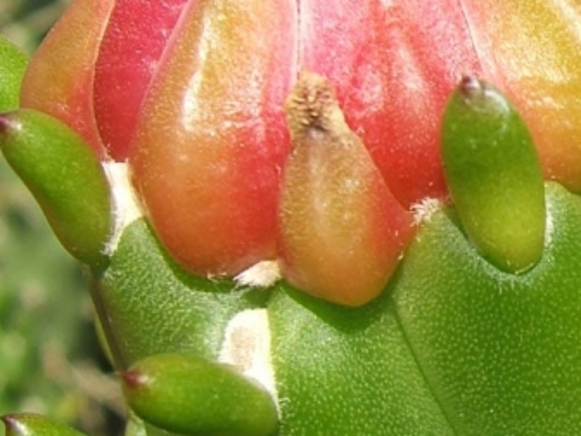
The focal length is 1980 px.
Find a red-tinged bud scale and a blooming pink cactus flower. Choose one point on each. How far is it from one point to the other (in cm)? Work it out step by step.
Red-tinged bud scale: at (336, 205), depth ≈ 11.0 cm
Blooming pink cactus flower: at (379, 18), depth ≈ 11.2 cm
Difference across the image ≈ 1.1 cm
Depth difference = 11.2 - 11.0 = 0.2 cm
Total distance = √(difference across the image² + depth difference²) = √(1.1² + 0.2²) = 1.1 cm
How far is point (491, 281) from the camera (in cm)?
11.3
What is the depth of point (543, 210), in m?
0.111
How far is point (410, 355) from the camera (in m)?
0.114
